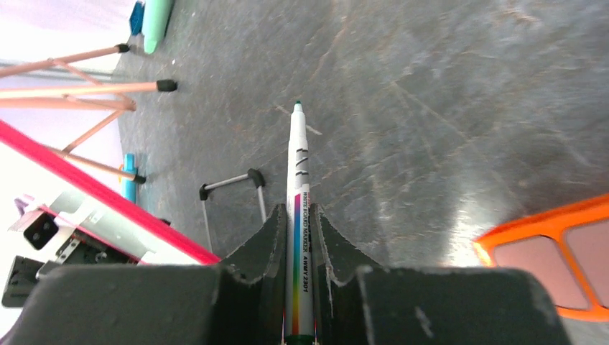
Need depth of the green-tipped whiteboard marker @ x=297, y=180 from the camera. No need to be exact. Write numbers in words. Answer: Fourteen centimetres
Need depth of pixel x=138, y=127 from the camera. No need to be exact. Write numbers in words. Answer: Sixty-eight centimetres
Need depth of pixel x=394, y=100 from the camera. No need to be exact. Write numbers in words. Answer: Twenty centimetres
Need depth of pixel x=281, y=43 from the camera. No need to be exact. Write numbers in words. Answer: Twenty-eight centimetres
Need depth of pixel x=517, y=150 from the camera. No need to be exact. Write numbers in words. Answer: Fifteen centimetres
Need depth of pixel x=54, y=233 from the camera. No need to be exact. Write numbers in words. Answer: Forty-three centimetres
